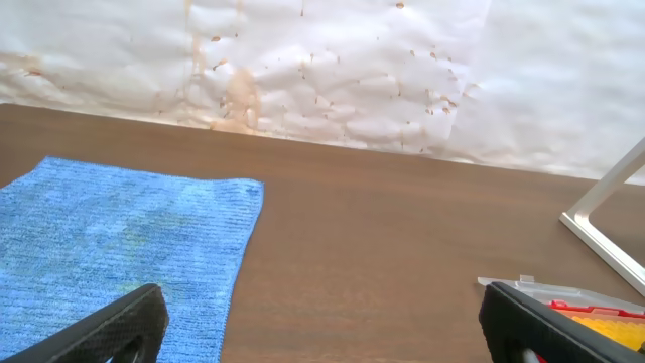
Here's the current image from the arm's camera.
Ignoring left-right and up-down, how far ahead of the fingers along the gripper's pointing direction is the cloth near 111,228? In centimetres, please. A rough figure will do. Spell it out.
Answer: Twenty centimetres
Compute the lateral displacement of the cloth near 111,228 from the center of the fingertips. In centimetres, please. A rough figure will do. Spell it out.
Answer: Left: twenty-three centimetres
